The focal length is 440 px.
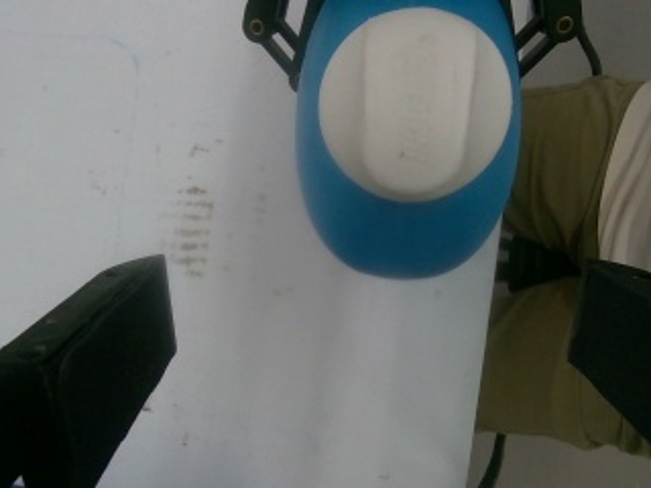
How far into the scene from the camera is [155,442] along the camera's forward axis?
1.166 ft

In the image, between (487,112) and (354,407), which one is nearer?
(487,112)

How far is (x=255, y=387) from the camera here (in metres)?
0.35

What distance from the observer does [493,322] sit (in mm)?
507

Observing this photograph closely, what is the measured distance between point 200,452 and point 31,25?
383mm

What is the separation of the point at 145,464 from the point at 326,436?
0.494ft

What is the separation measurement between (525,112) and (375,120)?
1.471ft

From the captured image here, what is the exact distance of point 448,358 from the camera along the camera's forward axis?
1.102ft

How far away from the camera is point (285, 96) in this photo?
35.1 centimetres

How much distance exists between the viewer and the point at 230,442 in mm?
350

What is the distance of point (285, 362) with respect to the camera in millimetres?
347

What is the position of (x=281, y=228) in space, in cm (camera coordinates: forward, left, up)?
(34.9, 3.4, 1.2)

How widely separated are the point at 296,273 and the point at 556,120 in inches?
12.58

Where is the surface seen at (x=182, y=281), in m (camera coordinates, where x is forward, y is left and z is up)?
(0.356, 0.115, -0.030)

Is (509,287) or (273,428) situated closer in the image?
(273,428)

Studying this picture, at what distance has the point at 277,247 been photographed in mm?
349

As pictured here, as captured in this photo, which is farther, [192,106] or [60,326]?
[192,106]

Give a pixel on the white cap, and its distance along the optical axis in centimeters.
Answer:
[416, 96], 8.6 centimeters
